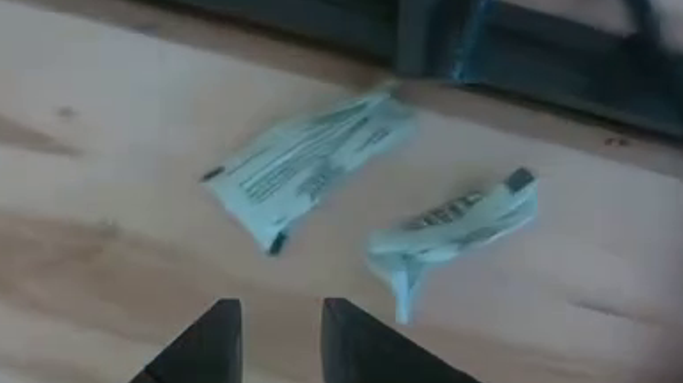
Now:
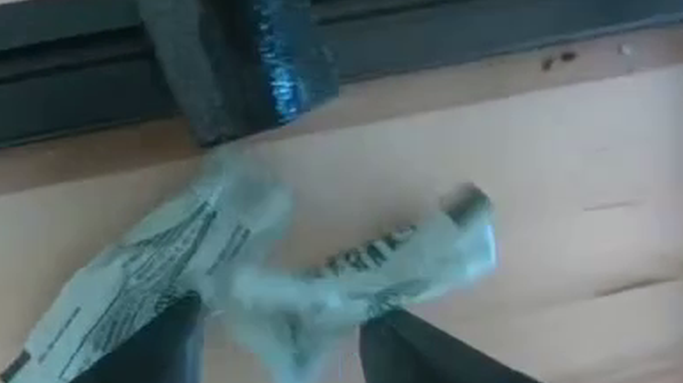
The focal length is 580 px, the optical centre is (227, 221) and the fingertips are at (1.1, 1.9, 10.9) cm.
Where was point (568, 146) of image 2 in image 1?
[600, 198]
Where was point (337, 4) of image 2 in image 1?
[500, 43]
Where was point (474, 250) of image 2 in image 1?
[521, 211]
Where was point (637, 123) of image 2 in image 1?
[650, 206]
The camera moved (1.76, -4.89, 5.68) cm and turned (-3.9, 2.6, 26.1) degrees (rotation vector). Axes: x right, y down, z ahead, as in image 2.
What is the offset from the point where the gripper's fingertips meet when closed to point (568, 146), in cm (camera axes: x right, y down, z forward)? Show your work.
Same point in image 1: (600, 198)
Lens distortion: small
Without the rotation = (600, 198) rotated by (3.9, -2.6, -26.1) degrees = (514, 6)
Shift in y = 6 − 146 = -140 px
Pixels from centre = 6 − 221 = -215 px
Depth = (focal length × move down − pixels from centre × move ahead) ÷ shift = (580 × (-4.89) − (-215) × 5.68) ÷ (-140) = (-2836.2 − (-1221.2)) ÷ (-140) = -1615 ÷ (-140) = 11.5 cm
Right of the camera = (x − centre x) × depth ÷ focal length = (568 − 227) × 11.5 ÷ 580 = 6.8 cm
Down from the camera = (y − centre y) × depth ÷ focal length = (146 − 221) × 11.5 ÷ 580 = -1.5 cm
From the fingertips = (right, down, depth) − fingertips = (6.8, -1.5, 11.5) − (1.1, 1.9, 10.9) = (5.7, -3.4, 0.6) cm
Would closing now pinch that exact spot? no
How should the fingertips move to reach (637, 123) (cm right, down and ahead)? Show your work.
Same point in image 1: (650, 206)
Lens distortion: small
Without the rotation = (650, 206) rotated by (3.9, -2.6, -26.1) degrees = (560, -8)
Shift in y = -8 − 123 = -131 px
Pixels from centre = -8 − 221 = -229 px
Depth = (focal length × move down − pixels from centre × move ahead) ÷ shift = (580 × (-4.89) − (-229) × 5.68) ÷ (-131) = (-2836.2 − (-1300.72)) ÷ (-131) = -1535.48 ÷ (-131) = 11.7 cm
Right of the camera ≈ 8.4 cm
Down from the camera ≈ -2.0 cm
From the fingertips = (right, down, depth) − fingertips = (8.4, -2.0, 11.7) − (1.1, 1.9, 10.9) = (7.3, -3.9, 0.8) cm
Would closing now pinch that exact spot? no
